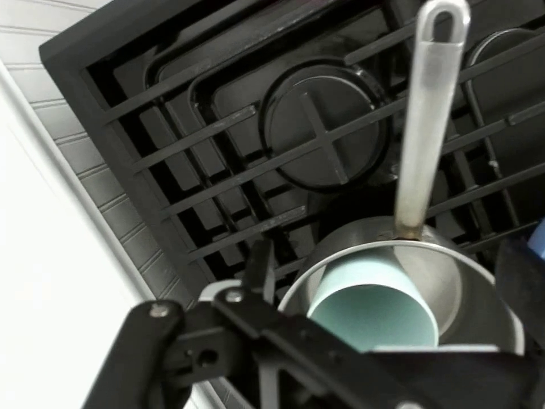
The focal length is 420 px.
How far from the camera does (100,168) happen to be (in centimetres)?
51.8

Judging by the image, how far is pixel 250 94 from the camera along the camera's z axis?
0.404 metres

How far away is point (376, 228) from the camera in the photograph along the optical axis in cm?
32.1

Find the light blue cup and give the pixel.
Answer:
[370, 307]

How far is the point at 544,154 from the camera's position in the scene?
36.2 centimetres

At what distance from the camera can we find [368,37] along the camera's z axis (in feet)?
1.188

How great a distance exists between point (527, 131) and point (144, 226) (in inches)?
17.51

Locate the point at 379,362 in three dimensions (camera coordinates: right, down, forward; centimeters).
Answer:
(2.4, 3.5, 9.1)

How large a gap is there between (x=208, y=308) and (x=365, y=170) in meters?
0.307

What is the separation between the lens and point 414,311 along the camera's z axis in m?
0.282

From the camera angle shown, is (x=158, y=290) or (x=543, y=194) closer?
(x=543, y=194)

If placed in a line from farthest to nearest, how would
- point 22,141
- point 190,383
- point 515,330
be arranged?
point 22,141
point 515,330
point 190,383

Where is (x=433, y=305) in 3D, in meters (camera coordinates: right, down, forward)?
(0.159, 0.100, 0.398)

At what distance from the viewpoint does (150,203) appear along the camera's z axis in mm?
411

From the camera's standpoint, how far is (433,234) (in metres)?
0.315

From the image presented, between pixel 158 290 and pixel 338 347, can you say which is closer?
pixel 338 347

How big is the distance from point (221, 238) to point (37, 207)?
0.187 meters

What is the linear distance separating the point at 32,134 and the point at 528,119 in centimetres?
48.3
